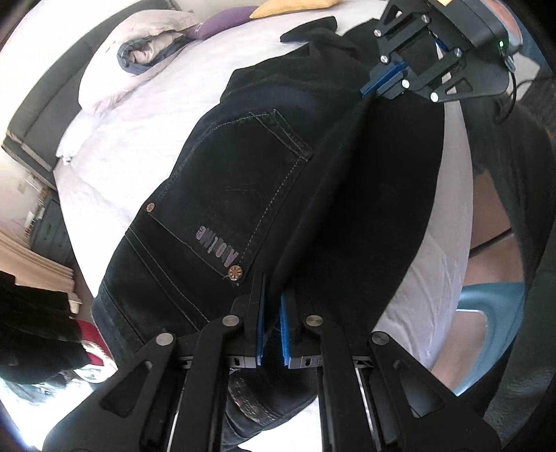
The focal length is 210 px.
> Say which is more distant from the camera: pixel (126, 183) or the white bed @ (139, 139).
the white bed @ (139, 139)
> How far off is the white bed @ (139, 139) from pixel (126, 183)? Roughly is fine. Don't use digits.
seventeen centimetres
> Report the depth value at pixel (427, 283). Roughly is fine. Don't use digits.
nineteen centimetres
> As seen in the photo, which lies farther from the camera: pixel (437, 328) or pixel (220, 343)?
pixel (437, 328)
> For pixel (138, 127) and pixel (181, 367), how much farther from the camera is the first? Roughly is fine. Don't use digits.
forty-seven centimetres
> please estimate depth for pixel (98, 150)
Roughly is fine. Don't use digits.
fifty-nine centimetres
